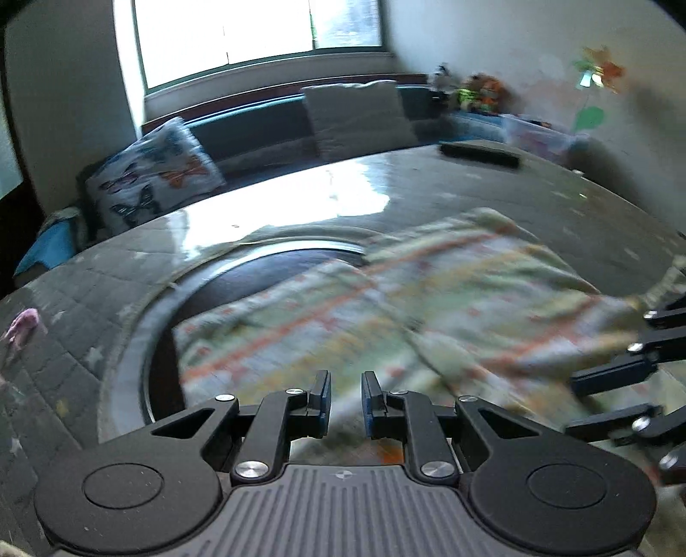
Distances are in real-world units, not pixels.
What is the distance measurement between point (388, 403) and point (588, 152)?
179.6cm

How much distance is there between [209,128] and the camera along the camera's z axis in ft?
4.663

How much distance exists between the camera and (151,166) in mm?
1219

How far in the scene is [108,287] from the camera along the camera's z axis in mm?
305

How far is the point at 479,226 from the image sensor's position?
1.009 feet

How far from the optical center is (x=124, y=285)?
30.2 centimetres

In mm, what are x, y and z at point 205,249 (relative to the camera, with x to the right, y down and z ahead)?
(-162, -59, 337)

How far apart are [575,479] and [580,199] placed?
495 millimetres

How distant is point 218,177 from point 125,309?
1.368 m

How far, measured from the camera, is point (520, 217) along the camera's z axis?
0.334 meters

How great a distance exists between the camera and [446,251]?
279 millimetres

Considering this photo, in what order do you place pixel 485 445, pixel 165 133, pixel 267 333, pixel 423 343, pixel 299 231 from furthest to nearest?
pixel 165 133 > pixel 299 231 > pixel 267 333 > pixel 423 343 > pixel 485 445

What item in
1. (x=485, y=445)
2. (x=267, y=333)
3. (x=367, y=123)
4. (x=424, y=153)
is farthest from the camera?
(x=367, y=123)

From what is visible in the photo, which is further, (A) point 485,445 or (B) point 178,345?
(B) point 178,345

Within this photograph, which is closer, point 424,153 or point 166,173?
point 424,153

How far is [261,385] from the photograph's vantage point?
0.195 meters

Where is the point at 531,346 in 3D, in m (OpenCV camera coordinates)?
(0.126, 0.031, 0.188)

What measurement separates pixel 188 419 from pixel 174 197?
1487 millimetres

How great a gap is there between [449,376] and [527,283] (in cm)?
12.1

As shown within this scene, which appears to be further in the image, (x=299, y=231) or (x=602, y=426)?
(x=299, y=231)

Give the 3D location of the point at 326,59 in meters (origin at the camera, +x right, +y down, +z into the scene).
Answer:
(-0.161, -1.977, 2.049)

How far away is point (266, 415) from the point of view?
8.4 centimetres

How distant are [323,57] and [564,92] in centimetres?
184.9
